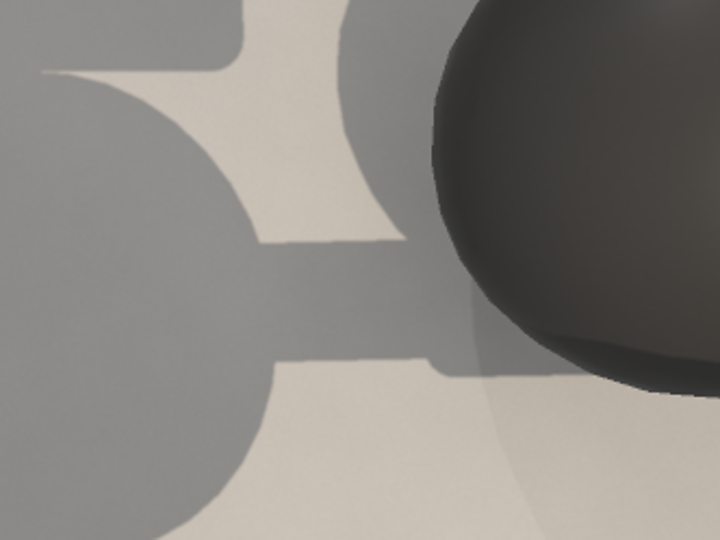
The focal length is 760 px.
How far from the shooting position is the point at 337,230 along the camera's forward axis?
132 millimetres

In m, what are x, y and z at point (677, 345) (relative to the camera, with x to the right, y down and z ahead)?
(0.033, 0.008, 0.087)

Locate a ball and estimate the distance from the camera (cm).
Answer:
(705,124), 7.5 cm

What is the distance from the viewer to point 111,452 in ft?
0.402

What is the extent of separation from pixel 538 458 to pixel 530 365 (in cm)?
1.5

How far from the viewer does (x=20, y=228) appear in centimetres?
12.4

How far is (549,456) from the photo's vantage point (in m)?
0.133

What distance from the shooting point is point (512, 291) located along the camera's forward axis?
0.096 m

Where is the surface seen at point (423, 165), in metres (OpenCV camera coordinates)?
(0.011, -0.018, 0.135)

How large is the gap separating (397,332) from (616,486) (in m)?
0.043

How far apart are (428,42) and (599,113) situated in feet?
0.214

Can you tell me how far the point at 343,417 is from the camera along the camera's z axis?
12.9 centimetres

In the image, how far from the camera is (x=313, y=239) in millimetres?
131

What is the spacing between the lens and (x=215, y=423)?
0.126 m
